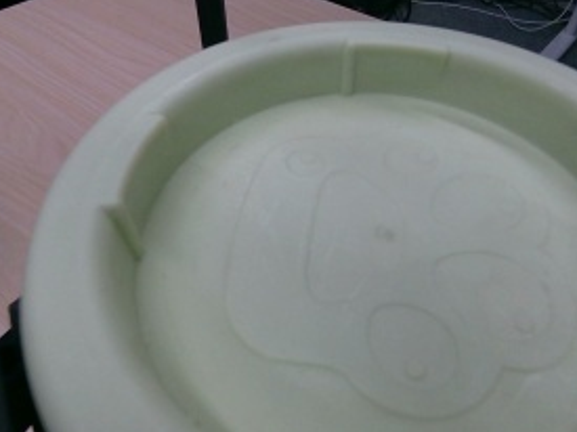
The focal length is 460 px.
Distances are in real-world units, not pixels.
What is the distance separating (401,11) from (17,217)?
1758mm

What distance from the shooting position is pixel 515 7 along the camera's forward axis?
5.869 ft

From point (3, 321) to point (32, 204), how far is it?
8.9 centimetres

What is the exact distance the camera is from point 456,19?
1714mm

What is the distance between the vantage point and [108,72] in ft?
1.39

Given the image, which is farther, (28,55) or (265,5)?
(265,5)

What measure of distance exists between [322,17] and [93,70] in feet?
0.81

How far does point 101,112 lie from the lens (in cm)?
38.6

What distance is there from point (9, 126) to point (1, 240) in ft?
0.40

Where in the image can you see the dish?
[391,258]

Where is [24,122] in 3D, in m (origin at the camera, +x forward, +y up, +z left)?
(0.375, 0.076, 0.213)

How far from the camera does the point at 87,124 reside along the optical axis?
1.230ft

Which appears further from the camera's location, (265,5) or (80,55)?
(265,5)

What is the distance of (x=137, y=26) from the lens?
48.1 centimetres

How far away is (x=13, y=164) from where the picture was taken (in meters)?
0.34

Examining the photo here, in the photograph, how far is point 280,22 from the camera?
49.6cm

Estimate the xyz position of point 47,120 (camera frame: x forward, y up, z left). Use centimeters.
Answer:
(37.8, 7.8, 19.7)
